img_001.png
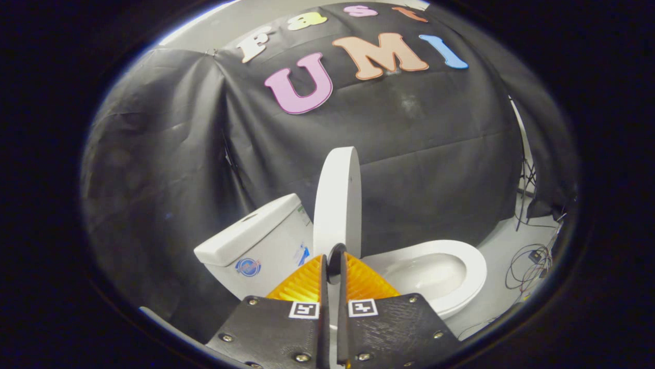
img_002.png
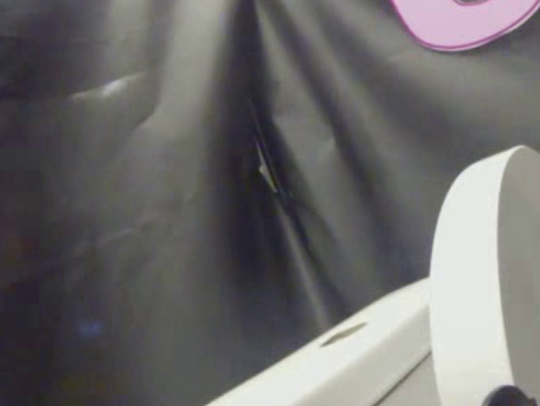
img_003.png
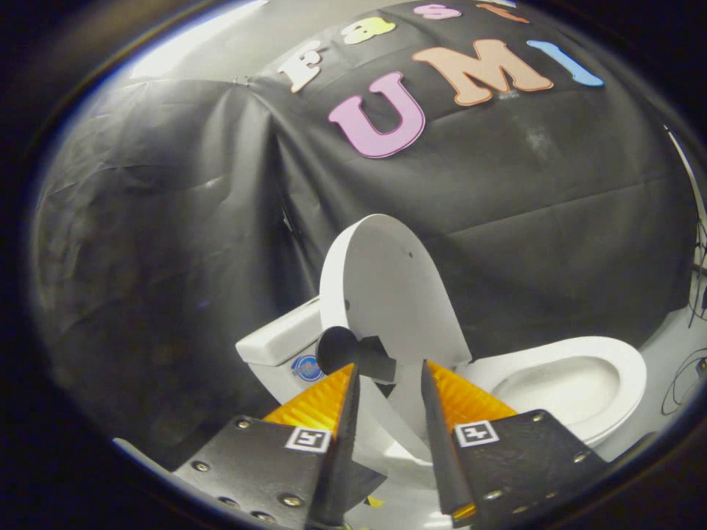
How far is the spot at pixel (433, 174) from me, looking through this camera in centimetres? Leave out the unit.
63.3
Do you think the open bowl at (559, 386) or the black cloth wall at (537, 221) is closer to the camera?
open bowl
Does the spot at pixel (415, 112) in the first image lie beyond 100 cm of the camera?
no
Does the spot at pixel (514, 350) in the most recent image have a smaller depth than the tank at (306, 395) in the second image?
no
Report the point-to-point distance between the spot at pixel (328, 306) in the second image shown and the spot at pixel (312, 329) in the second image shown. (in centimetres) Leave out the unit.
4.9
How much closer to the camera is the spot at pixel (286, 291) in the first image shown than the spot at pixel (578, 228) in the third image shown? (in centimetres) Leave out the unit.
34.7
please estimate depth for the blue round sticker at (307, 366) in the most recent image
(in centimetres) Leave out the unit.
27.5
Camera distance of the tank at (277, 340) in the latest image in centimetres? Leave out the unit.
26.4
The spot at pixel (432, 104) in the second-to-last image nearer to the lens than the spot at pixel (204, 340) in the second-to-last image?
no
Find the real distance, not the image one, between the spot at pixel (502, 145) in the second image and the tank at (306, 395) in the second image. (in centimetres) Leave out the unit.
57.7
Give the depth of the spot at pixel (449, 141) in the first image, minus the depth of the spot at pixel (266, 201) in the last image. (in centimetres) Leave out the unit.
-17.2
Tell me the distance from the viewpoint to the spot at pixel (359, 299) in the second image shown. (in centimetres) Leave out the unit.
70.9
